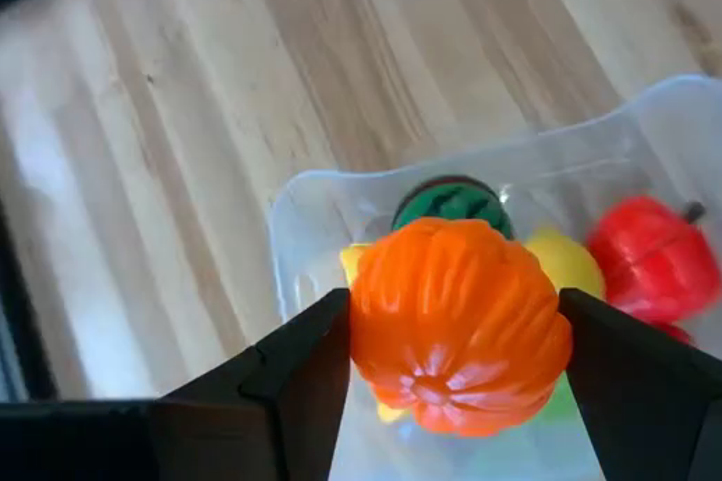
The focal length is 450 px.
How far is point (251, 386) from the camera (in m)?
0.06
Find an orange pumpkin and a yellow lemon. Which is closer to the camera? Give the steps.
Orange pumpkin: pixel (463, 343), depth ~ 8.7 cm
Yellow lemon: pixel (570, 269), depth ~ 18.8 cm
Compare the depths: 8.7 < 18.8
Closer to the camera: orange pumpkin
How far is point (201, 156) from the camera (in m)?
0.30
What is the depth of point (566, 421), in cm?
24.2
